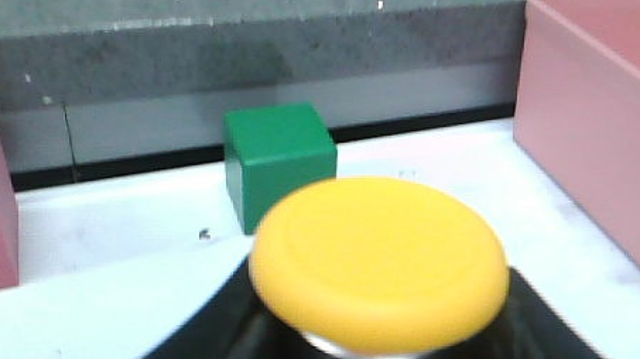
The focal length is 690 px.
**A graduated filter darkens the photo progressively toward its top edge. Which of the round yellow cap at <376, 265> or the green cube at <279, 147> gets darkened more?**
the green cube

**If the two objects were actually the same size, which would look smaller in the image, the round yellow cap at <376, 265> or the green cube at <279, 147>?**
the green cube

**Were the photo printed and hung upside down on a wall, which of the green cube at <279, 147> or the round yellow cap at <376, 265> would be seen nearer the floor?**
the green cube

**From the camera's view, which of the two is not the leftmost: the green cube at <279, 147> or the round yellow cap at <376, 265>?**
the round yellow cap

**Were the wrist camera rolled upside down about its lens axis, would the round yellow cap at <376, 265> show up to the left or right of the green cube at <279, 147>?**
left

